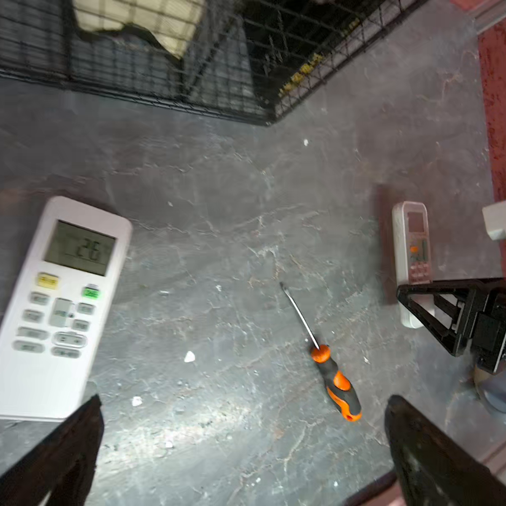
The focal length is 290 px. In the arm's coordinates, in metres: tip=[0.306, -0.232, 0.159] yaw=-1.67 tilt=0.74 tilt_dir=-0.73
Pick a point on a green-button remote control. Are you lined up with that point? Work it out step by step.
Green-button remote control: at (56, 315)
Where the gripper would land, going straight down: (151, 341)
Gap right in the image ≈ -0.063 m
Gap up in the image ≈ 0.024 m
Image right, in the arm's axes = (cos(yaw), sin(yaw)) = (cos(-1.67), sin(-1.67)) = (-0.099, -0.995)
Image up, in the arm's axes = (-sin(yaw), cos(yaw)) = (0.995, -0.099)
Move = gap right × image right + gap up × image up = -0.063 × (-0.099, -0.995) + 0.024 × (0.995, -0.099) = (0.030, 0.060) m
New position = tip + move = (0.306, -0.232) + (0.030, 0.060) = (0.336, -0.172) m
Length of the move = √(0.030² + 0.060²) = 0.067 m
Lined up (within 0.02 m)? 0.067 ≥ 0.02, so no
